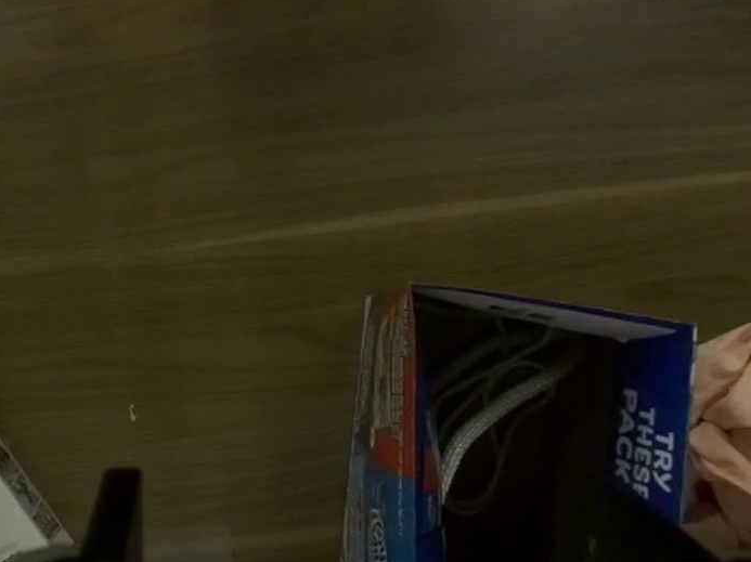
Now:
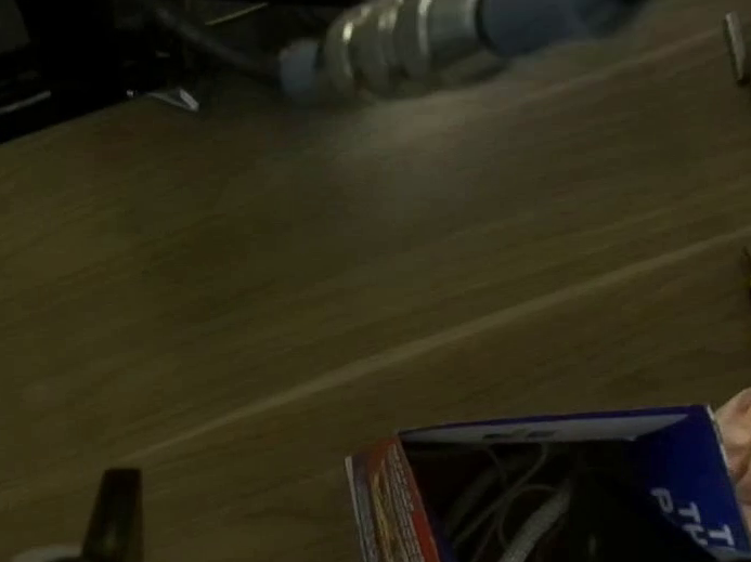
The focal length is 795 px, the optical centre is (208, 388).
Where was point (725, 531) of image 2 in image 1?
[669, 437]
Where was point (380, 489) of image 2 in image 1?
[386, 332]
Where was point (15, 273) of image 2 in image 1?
[100, 43]
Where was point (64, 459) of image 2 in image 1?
[111, 237]
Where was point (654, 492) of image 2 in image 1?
[625, 391]
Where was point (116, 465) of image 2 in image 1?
[157, 253]
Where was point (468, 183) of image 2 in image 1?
[567, 53]
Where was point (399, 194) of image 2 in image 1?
[494, 48]
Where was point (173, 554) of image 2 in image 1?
[191, 345]
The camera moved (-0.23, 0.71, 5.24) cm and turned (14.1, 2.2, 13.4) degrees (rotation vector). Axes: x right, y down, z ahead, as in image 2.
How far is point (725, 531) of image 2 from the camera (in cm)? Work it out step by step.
Match in image 1: (669, 437)
Lens distortion: small
Without the rotation = (669, 437) rotated by (-14.1, -2.2, -13.4) degrees = (664, 527)
Disparity in x = 664 - 725 = -61 px
Pixels from centre = 664 - 208 = 456 px
Depth = (focal length * move right - pixels from centre * move ahead) / disparity = (795 * (-0.23) - 456 * 5.24) / (-61) = (-182.85 - 2389.44) / (-61) = -2572.29 / (-61) = 42.2 cm
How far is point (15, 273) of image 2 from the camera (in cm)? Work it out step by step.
Match in image 1: (100, 43)
Lens distortion: small
Without the rotation = (100, 43) rotated by (-14.1, -2.2, -13.4) degrees = (26, 289)
Disparity in y = 289 - 273 = 16 px
Pixels from centre = 289 - 388 = -99 px
Depth = (focal length * move down - pixels from centre * move ahead) / disparity = (795 * 0.71 - (-99) * 5.24) / 16 = (564.45 - (-518.76)) / 16 = 1083.21 / 16 = 67.7 cm
